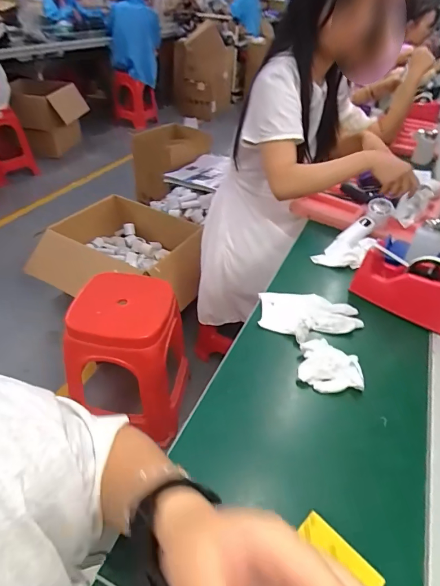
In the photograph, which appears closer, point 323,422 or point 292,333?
point 323,422

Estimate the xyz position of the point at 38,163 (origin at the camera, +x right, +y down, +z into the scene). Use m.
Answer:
(-1.195, -0.854, 2.461)

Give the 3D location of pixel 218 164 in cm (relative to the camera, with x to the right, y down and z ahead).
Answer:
(-1.1, -68.8, 200.9)

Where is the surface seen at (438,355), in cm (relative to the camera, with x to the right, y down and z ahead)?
(35.5, 10.2, 61.0)

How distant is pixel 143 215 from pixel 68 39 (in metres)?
1.446

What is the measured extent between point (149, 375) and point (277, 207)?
60.2 cm

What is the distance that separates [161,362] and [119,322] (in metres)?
0.158

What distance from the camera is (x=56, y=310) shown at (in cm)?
158.7

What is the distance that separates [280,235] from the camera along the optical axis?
105.3 cm

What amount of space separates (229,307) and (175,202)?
78.9 cm

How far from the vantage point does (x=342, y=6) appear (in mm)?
763

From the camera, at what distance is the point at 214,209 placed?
119.2cm

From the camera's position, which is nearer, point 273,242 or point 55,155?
point 273,242

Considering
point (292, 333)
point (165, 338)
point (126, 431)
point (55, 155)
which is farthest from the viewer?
point (55, 155)

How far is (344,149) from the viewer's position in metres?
1.109

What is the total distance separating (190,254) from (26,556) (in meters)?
1.190

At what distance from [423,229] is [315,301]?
0.270m

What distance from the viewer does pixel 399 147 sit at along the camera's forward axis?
1282 millimetres

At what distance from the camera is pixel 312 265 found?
0.808 m

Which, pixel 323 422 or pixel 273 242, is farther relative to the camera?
pixel 273 242

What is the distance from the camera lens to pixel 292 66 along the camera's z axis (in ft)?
2.669

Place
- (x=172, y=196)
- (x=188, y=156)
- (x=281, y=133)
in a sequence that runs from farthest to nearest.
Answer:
(x=188, y=156) → (x=172, y=196) → (x=281, y=133)

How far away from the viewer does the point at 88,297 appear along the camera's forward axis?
3.488ft
